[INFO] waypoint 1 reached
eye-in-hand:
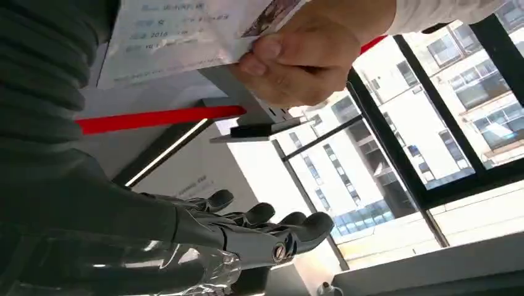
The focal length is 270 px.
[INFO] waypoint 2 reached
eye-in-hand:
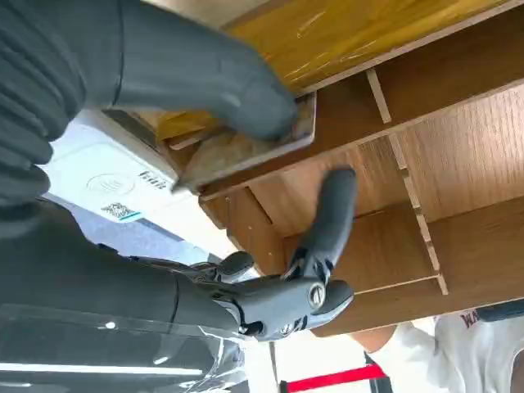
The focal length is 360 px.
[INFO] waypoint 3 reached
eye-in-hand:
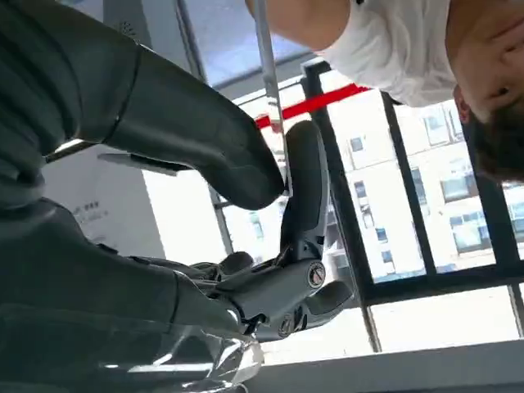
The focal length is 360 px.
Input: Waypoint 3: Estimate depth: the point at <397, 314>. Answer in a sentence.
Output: The depth is 270 cm.
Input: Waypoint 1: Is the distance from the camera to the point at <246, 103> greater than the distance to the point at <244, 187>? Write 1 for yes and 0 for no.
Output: 0
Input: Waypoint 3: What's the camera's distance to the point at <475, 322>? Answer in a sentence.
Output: It's about 252 cm away.
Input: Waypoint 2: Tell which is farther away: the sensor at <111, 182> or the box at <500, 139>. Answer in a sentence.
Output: The sensor is further away.
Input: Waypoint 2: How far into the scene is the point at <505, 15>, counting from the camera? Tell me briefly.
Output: Approximately 15 cm.
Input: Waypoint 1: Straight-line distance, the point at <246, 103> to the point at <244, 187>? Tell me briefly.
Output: approx 152 cm
